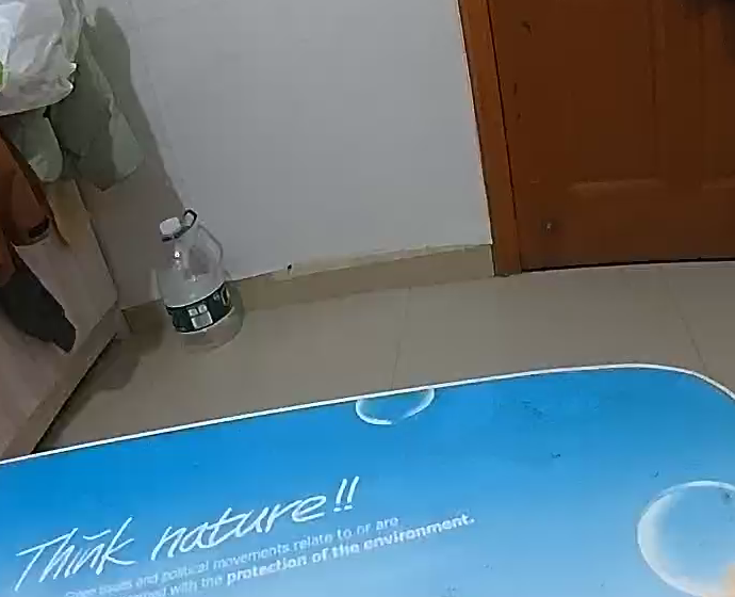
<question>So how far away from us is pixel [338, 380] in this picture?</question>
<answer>132.8 centimeters</answer>
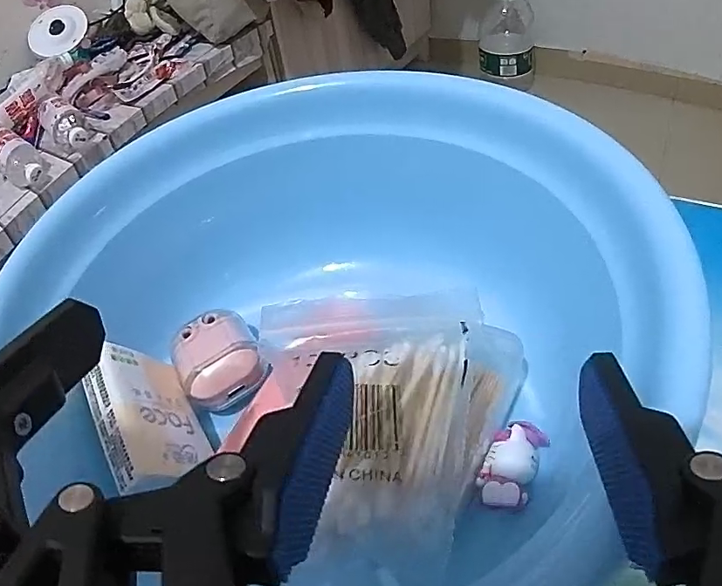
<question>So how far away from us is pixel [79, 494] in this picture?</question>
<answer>7.6 centimeters</answer>
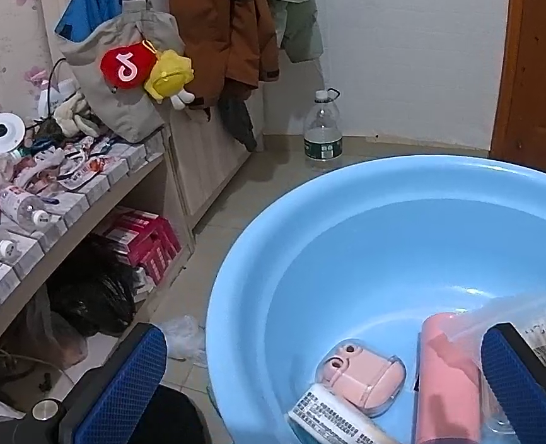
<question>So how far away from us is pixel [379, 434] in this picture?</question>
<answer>14.3 centimeters</answer>
